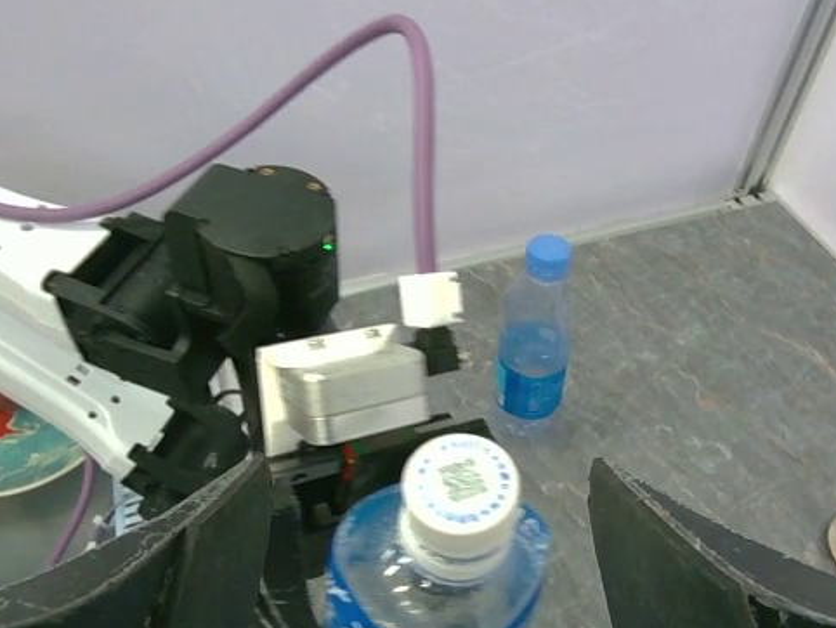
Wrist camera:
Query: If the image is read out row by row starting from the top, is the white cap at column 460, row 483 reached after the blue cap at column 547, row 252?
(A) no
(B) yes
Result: B
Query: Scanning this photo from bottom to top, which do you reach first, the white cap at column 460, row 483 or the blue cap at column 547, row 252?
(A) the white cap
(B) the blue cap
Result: A
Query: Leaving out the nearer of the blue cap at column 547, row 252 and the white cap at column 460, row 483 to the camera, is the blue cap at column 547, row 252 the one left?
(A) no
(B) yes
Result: B
